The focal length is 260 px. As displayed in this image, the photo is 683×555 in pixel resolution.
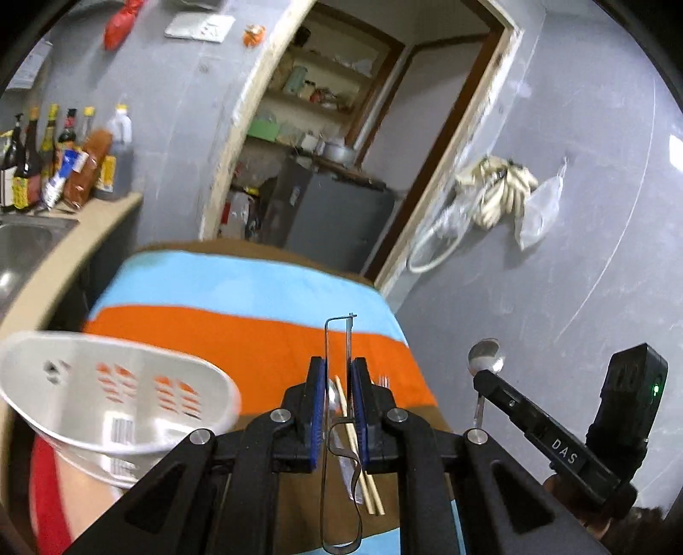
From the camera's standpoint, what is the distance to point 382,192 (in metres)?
1.237

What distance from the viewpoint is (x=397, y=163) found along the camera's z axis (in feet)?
4.458

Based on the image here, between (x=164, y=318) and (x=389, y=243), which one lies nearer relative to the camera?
(x=164, y=318)

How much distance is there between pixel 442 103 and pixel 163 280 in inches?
58.10

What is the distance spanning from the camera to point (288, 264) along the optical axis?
1.699ft

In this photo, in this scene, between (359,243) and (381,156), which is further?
(381,156)

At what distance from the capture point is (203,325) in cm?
31.6

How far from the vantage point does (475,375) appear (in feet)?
0.611

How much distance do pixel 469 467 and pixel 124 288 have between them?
0.431 metres

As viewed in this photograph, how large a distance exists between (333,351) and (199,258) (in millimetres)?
287

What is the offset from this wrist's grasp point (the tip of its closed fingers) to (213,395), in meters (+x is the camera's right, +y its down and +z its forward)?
(-0.086, 0.034, 0.029)

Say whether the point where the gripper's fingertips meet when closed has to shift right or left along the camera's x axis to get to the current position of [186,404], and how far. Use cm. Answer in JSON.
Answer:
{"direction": "left", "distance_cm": 12.1}

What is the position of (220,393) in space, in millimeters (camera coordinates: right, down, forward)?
(-76, 63, 151)

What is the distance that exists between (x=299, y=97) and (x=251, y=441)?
2088 mm

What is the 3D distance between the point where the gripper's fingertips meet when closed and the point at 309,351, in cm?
25.1

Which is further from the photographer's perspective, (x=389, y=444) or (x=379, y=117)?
(x=379, y=117)

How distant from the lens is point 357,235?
4.409 ft

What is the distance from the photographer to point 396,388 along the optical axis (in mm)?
390

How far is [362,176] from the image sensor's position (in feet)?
4.164

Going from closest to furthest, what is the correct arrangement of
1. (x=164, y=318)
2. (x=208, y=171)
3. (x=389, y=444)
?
(x=389, y=444) → (x=164, y=318) → (x=208, y=171)

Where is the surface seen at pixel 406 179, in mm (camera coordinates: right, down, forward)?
(369, -624, 1268)

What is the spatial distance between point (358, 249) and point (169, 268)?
112.6cm

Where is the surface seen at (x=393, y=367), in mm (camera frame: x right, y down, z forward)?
(95, 119, 429)

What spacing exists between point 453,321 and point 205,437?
0.954 meters

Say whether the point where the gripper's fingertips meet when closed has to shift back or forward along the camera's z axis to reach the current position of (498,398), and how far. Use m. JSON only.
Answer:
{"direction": "forward", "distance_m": 0.027}

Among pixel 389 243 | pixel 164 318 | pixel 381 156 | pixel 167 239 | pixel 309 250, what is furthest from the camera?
pixel 381 156

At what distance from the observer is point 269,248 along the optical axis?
543 millimetres
